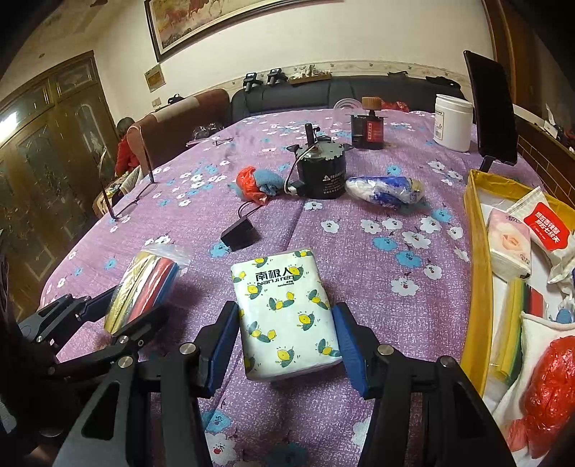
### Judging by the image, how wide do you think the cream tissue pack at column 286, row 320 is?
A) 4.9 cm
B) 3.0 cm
A

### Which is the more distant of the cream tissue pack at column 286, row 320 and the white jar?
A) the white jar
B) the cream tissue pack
A

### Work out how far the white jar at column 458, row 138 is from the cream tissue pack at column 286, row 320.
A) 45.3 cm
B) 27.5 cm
A

